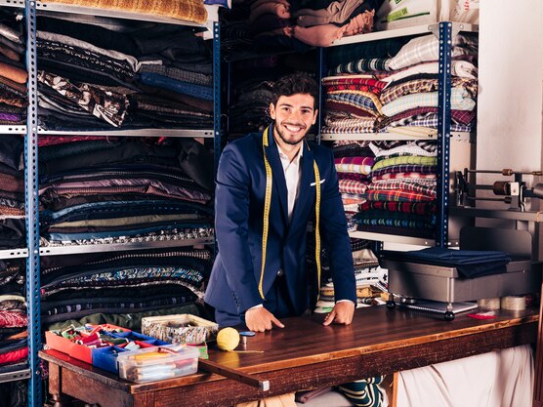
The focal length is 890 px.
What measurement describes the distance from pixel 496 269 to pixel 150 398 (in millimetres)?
1690

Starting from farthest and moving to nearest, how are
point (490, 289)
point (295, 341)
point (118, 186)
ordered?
point (118, 186), point (490, 289), point (295, 341)

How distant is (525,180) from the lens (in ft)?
12.9

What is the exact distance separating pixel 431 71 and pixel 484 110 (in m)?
0.31

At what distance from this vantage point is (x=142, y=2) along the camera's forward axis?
13.1 ft

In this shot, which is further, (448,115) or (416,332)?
(448,115)

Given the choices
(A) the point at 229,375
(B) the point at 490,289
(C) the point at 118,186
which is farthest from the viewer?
(C) the point at 118,186

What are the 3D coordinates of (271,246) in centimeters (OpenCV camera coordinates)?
(0, 17, 352)

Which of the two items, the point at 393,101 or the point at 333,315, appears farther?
the point at 393,101

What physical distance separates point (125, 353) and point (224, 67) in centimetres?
323

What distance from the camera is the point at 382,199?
4418 mm

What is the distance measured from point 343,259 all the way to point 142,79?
136 cm

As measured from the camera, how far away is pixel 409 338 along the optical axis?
120 inches

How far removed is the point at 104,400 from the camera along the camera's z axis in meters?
2.48

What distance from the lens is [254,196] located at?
3458mm

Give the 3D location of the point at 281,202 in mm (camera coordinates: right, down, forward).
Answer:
(40, -4, 3462)

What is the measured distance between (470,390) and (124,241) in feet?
5.69

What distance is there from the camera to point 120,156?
418cm

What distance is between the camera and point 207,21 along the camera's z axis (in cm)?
434

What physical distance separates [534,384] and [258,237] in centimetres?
116

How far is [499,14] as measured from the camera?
13.1 ft

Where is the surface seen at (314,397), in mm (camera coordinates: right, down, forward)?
(143, 637, 2908)

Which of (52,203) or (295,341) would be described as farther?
(52,203)
